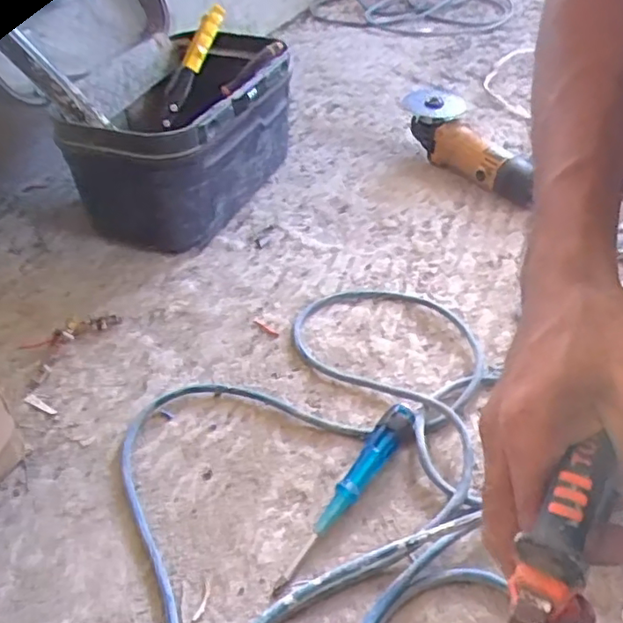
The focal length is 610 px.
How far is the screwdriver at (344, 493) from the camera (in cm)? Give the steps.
Edge pixels: (414, 419), (273, 589)
Actual span across the view ≈ 19.0 cm
Apparent span = sqrt((414 - 273)^2 + (589 - 419)^2) = 221 px
Distance = focal length * actual span / apparent span = 610 * 19.0 / 221 = 52.4 cm
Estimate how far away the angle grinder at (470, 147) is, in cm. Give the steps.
Edge pixels: (407, 94), (529, 205)
Actual span across the view ≈ 24.8 cm
Apparent span = sqrt((529 - 407)^2 + (205 - 94)^2) = 165 px
Distance = focal length * actual span / apparent span = 610 * 24.8 / 165 = 91.7 cm
